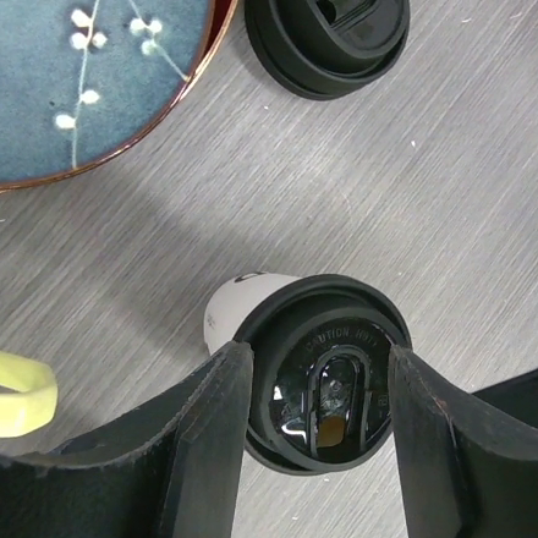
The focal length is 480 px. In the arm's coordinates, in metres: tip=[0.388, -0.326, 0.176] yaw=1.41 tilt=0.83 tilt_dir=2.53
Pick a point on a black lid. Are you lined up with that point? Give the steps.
Black lid: at (325, 45)
Going straight down, the gripper lands at: (272, 324)
Error right in the image ≈ 0.053 m
Error up in the image ≈ 0.129 m
Image right, in the arm's axes = (cos(yaw), sin(yaw)) = (cos(1.41), sin(1.41)) = (0.160, 0.987)
Image up, in the arm's axes = (-sin(yaw), cos(yaw)) = (-0.987, 0.160)
Move = error right × image right + error up × image up = 0.053 × (0.160, 0.987) + 0.129 × (-0.987, 0.160) = (-0.119, 0.073) m
Goal = tip + move = (0.388, -0.326) + (-0.119, 0.073) = (0.269, -0.253) m
Length of the move = √((-0.119)² + 0.073²) = 0.140 m
Lined up (within 0.02 m)? 0.140 ≥ 0.02, so no
